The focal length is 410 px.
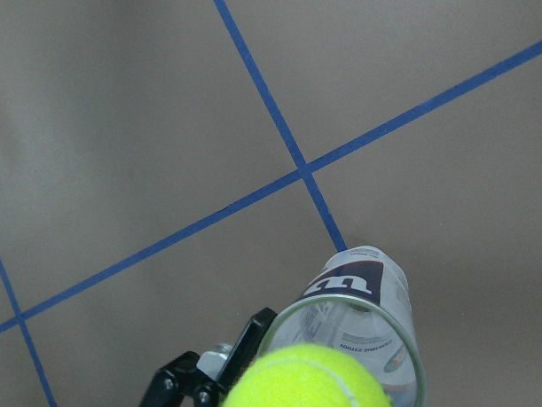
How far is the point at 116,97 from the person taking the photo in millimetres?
458

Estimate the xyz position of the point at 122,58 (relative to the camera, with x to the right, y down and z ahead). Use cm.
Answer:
(-16.4, -16.0, 45.5)

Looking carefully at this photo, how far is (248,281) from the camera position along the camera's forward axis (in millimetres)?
416

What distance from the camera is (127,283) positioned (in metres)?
0.459

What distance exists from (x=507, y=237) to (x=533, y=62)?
148 millimetres

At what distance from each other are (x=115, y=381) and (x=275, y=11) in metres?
0.436

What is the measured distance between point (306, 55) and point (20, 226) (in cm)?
39.5

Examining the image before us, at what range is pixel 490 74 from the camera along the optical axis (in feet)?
1.140

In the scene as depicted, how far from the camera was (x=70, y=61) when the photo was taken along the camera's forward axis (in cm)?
47.5

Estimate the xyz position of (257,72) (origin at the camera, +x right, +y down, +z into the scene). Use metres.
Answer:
(-0.013, -0.131, 0.409)

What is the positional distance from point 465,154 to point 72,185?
41.9 centimetres

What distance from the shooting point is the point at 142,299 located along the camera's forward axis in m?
0.453

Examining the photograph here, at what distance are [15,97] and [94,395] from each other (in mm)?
368

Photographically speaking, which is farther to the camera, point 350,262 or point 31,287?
point 31,287

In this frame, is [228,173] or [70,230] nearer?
[228,173]

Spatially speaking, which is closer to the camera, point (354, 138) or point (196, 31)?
point (354, 138)

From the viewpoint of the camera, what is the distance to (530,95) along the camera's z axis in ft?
1.111

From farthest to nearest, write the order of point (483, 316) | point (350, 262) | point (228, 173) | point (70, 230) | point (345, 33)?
point (70, 230) > point (228, 173) > point (345, 33) > point (483, 316) > point (350, 262)

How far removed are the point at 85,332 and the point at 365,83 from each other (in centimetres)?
41.1

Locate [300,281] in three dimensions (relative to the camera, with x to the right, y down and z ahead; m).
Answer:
(0.029, 0.076, 0.400)

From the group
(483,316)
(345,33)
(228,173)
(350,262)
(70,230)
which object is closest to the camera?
(350,262)

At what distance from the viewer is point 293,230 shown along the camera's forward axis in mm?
401

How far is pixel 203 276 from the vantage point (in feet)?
1.413
